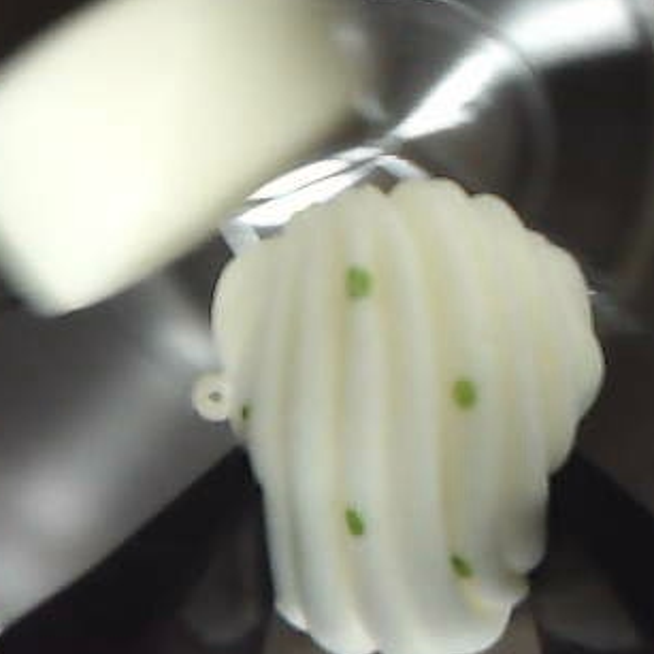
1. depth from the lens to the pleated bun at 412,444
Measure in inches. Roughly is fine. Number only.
4
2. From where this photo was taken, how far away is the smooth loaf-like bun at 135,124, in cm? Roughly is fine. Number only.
14
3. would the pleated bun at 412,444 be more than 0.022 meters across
yes
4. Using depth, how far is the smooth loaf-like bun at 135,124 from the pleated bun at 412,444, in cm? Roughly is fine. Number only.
7
